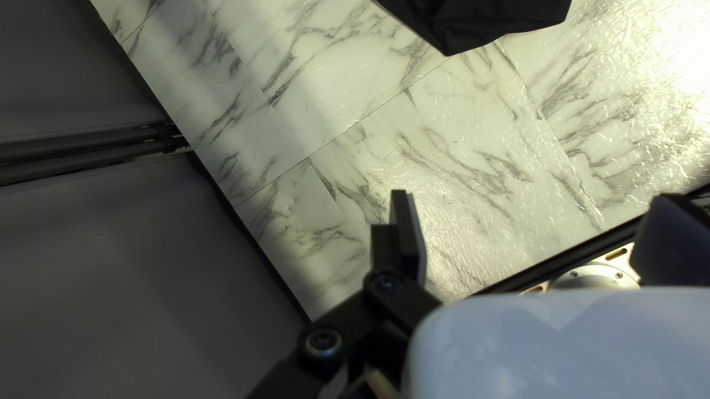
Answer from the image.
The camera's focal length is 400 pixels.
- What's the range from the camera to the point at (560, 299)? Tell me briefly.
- The depth of the point at (560, 299) is 3 inches.
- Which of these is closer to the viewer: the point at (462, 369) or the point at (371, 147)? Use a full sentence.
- Checking the point at (462, 369) against the point at (371, 147), the one with less depth is the point at (462, 369).
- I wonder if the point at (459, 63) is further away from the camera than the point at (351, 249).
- no
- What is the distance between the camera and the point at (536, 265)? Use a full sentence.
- From where the picture was taken, the point at (536, 265) is about 22 inches away.
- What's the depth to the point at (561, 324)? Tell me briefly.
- The point at (561, 324) is at a depth of 3 inches.
